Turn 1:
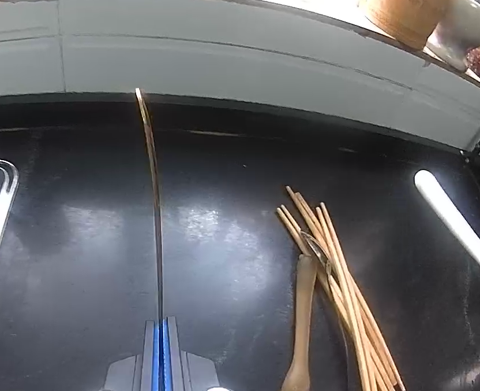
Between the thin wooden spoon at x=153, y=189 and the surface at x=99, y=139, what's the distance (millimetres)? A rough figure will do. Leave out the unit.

100

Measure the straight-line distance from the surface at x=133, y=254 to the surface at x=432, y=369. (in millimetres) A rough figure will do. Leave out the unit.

336

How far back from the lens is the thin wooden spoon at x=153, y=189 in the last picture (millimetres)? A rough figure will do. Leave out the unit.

349

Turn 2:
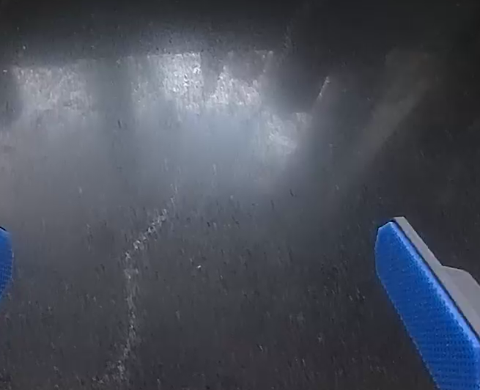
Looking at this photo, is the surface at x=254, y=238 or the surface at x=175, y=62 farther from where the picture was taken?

surface at x=175, y=62

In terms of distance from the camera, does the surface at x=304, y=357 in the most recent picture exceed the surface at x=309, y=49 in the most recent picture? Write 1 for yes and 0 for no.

0

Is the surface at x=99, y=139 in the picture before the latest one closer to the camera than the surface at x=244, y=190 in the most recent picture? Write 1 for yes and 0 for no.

0

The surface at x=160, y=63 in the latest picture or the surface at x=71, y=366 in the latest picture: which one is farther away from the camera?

surface at x=160, y=63 in the latest picture

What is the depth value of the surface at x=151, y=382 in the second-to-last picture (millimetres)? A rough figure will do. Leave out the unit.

80

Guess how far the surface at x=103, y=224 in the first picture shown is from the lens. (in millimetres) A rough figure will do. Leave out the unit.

313

